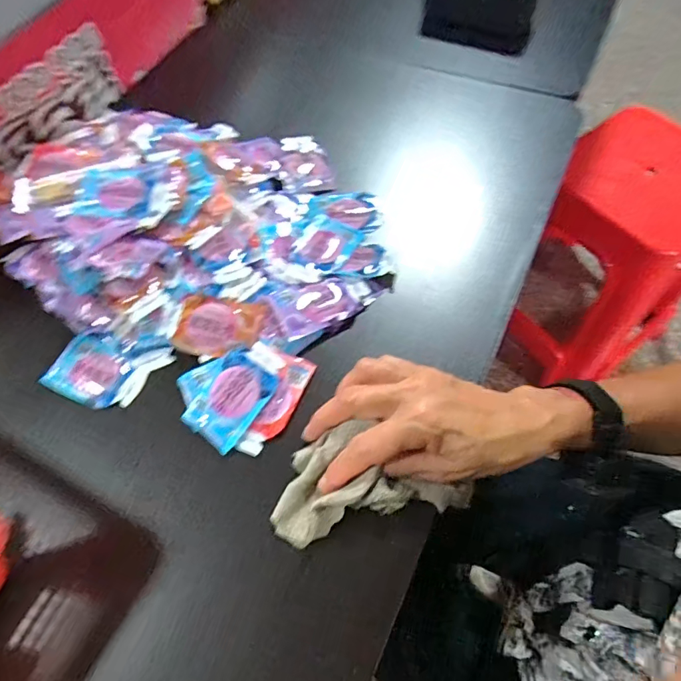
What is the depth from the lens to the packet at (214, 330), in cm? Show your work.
Opposite edges: (178, 322), (261, 334)
Real size parallel to the image plane ≈ 6.7 cm
Size in pixels = √((261 − 178)² + (334 − 322)²) = 84 px
Focal length ≈ 470 px
Depth = focal length × real size ÷ size in pixels = 470 × 6.7 ÷ 84 = 37.5 cm
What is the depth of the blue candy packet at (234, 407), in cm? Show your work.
Opposite edges: (254, 347), (187, 426)
Real size parallel to the image plane ≈ 7.7 cm
Size in pixels = √((254 − 187)² + (426 − 347)²) = 104 px
Depth = focal length × real size ÷ size in pixels = 470 × 7.7 ÷ 104 = 34.8 cm
